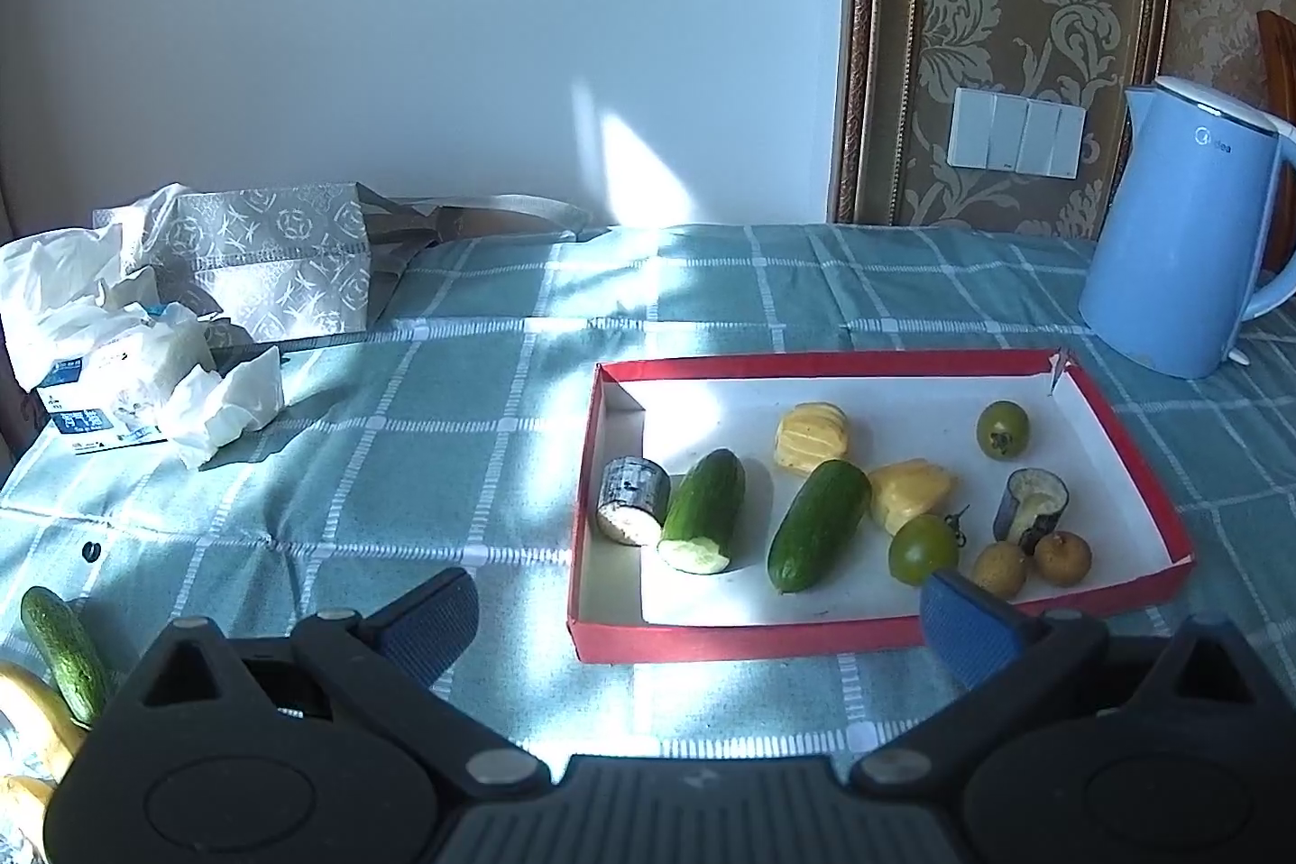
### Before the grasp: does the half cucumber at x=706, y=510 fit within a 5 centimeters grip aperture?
yes

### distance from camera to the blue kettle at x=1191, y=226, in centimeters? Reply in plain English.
From where the picture was taken, the blue kettle at x=1191, y=226 is about 40.6 centimeters away.

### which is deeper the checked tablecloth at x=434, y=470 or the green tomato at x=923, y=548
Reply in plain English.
Between the checked tablecloth at x=434, y=470 and the green tomato at x=923, y=548, the more distant from the lens is the checked tablecloth.

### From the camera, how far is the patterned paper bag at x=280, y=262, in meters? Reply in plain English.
The patterned paper bag at x=280, y=262 lies at roughly 0.453 meters from the camera.

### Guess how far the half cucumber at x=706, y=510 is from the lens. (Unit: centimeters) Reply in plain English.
The half cucumber at x=706, y=510 appears at a camera distance of 30.8 centimeters.

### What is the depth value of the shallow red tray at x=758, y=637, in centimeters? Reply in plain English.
The range from the camera to the shallow red tray at x=758, y=637 is 26.4 centimeters.

